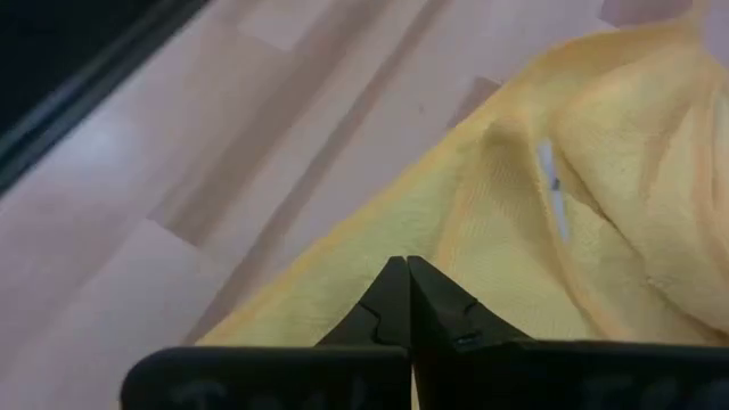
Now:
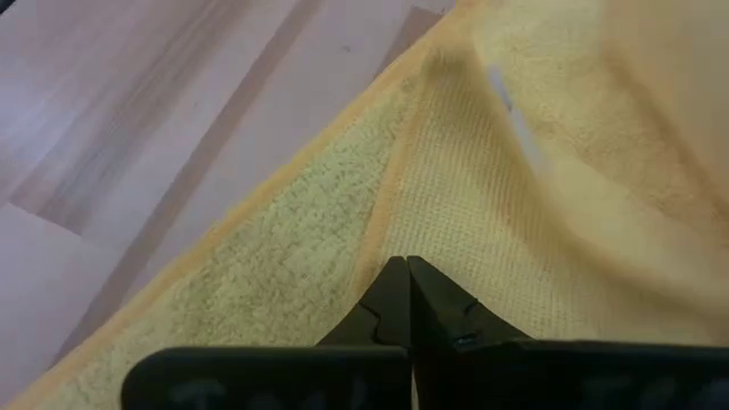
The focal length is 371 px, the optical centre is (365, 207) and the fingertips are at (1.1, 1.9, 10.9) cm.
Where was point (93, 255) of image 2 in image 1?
[210, 268]
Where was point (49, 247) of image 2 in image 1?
[176, 258]
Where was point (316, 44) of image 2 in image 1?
[395, 104]
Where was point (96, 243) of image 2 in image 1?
[212, 257]
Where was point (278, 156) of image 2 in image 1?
[362, 198]
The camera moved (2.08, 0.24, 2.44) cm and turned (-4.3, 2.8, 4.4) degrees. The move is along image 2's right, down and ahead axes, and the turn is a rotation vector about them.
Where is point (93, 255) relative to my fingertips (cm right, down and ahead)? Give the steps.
Same point in image 1: (210, 268)
Lens distortion: small
Without the rotation = (210, 268) rotated by (4.3, -2.8, -4.4) degrees = (194, 253)
Shift in x = 194 - 93 = 101 px
Pixels from centre = 194 - 365 = -171 px
Depth = (focal length * move right - pixels from centre * move ahead) / shift = (371 * 2.08 - (-171) * 2.44) / 101 = (771.68 - (-417.24)) / 101 = 1188.92 / 101 = 11.8 cm
Right of the camera = (x - centre x) * depth / focal length = (93 - 365) * 11.8 / 371 = -8.7 cm
Down from the camera = (y - centre y) * depth / focal length = (255 - 207) * 11.8 / 371 = 1.5 cm
From the fingertips = (right, down, depth) - fingertips = (-8.7, 1.5, 11.8) - (1.1, 1.9, 10.9) = (-9.8, -0.4, 0.9) cm
Between the fingers? no
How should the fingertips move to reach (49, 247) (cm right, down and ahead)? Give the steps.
Same point in image 1: (176, 258)
Lens distortion: small
Without the rotation = (176, 258) rotated by (4.3, -2.8, -4.4) degrees = (158, 246)
Shift in x = 158 - 49 = 109 px
Pixels from centre = 158 - 365 = -207 px
Depth = (focal length * move right - pixels from centre * move ahead) / shift = (371 * 2.08 - (-207) * 2.44) / 109 = (771.68 - (-505.08)) / 109 = 1276.76 / 109 = 11.7 cm
Right of the camera = (x - centre x) * depth / focal length = (49 - 365) * 11.7 / 371 = -10.0 cm
Down from the camera = (y - centre y) * depth / focal length = (247 - 207) * 11.7 / 371 = 1.3 cm
From the fingertips = (right, down, depth) - fingertips = (-10.0, 1.3, 11.7) - (1.1, 1.9, 10.9) = (-11.1, -0.6, 0.8) cm
Between the fingers? no
